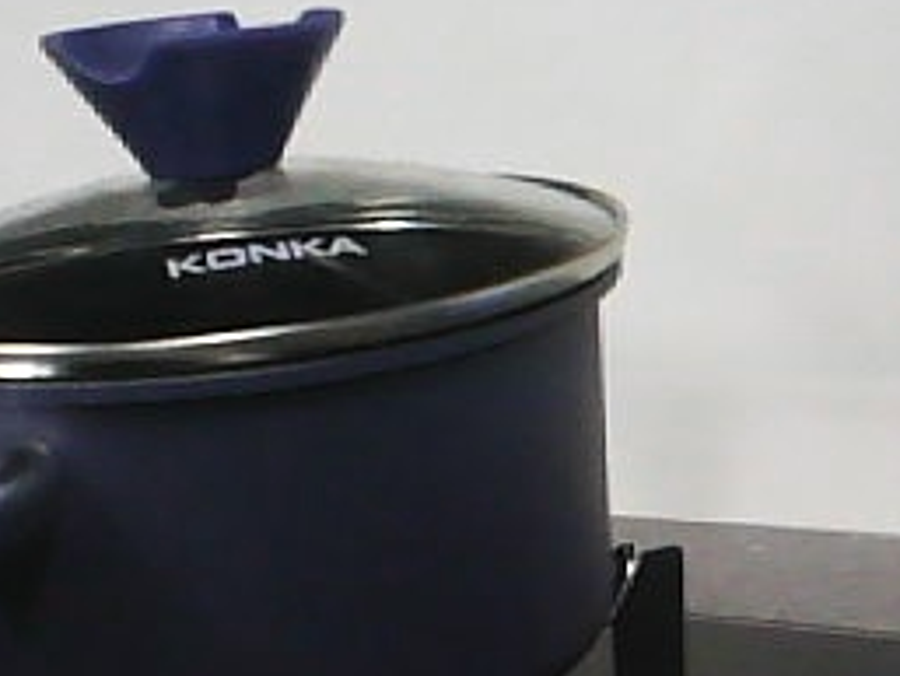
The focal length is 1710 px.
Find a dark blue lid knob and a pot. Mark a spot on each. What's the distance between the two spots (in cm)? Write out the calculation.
Dark blue lid knob: at (201, 96), depth ≈ 32.7 cm
Pot: at (208, 485), depth ≈ 30.0 cm
Difference across the image ≈ 7.6 cm
Depth difference = 32.7 − 30.0 = 2.7 cm
Straight-line distance = √(difference across the image² + depth difference²) = √(7.6² + 2.7²) = 8.1 cm
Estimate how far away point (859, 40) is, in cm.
56.4
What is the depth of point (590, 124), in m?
0.604
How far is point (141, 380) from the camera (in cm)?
28.9
